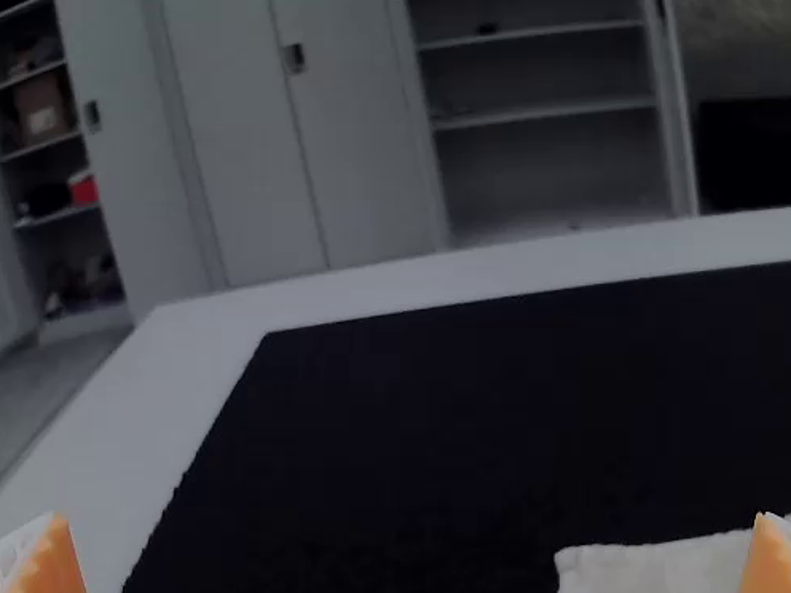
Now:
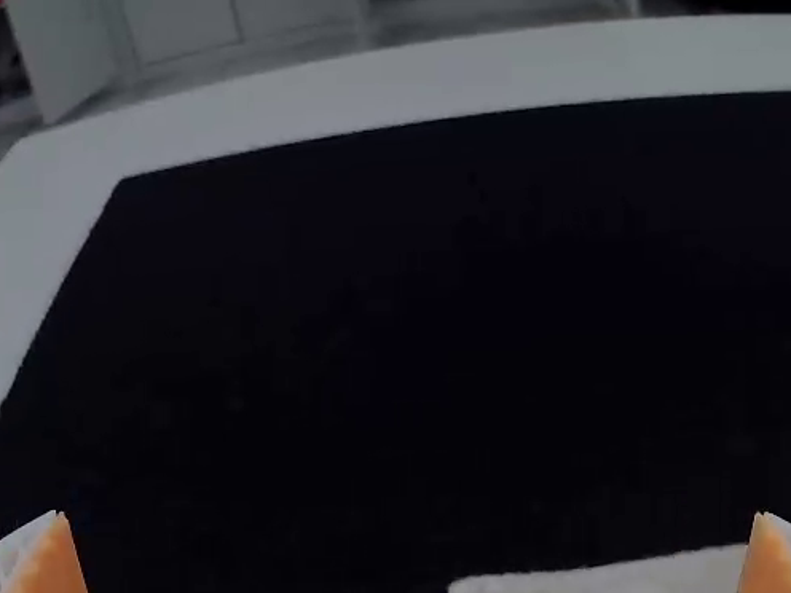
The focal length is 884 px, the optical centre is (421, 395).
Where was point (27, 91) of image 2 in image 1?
[119, 297]
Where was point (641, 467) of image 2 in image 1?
[689, 488]
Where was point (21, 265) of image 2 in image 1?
[182, 389]
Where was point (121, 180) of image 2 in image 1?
[267, 334]
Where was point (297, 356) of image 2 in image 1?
[432, 440]
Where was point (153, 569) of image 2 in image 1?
[326, 560]
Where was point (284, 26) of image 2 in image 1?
[370, 256]
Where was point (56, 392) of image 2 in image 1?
[231, 464]
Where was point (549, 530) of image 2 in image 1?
[624, 524]
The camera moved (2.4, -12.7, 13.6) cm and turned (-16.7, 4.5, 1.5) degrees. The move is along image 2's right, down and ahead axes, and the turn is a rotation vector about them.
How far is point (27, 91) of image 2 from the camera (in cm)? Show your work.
Same point in image 1: (119, 297)
Lens distortion: too large to triangulate
Estimated depth: about 325.3 cm
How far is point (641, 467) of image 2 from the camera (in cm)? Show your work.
Same point in image 1: (689, 488)
Lens distortion: too large to triangulate
Estimated depth: about 36.9 cm
